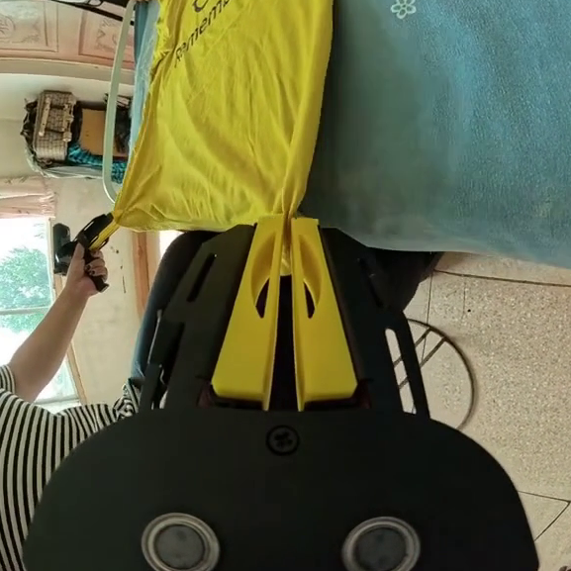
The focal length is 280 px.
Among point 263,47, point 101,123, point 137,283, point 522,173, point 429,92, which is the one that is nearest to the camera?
point 522,173

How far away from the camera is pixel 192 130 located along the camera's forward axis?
0.365m

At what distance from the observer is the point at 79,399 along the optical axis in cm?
271.7

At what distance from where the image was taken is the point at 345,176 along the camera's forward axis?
19.6cm

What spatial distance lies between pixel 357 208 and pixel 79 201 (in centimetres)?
297.9

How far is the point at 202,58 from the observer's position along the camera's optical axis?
1.120ft

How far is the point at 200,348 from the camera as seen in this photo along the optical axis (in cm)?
7.1

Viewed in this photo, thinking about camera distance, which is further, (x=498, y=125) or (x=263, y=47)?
(x=263, y=47)

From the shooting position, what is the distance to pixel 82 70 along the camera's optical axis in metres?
1.188

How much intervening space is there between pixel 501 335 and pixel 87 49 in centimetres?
234.9

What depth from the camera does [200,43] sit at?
1.126 feet

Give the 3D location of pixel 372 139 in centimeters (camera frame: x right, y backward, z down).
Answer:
(6.2, -17.0, -10.0)

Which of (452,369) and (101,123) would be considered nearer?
(452,369)

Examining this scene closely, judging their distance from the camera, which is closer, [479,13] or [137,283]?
[479,13]

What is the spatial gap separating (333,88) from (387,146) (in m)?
0.072

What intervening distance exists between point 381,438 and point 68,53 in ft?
7.226

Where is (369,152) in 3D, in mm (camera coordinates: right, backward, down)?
(60, -175, -92)

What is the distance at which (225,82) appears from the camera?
0.972 ft

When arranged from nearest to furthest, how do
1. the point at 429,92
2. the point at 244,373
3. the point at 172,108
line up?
1. the point at 244,373
2. the point at 429,92
3. the point at 172,108

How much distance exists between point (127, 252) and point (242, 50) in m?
2.918

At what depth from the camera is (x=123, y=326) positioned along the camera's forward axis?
2825 millimetres

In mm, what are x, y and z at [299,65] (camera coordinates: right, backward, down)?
(13, -199, -197)

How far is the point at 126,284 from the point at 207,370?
125.25 inches
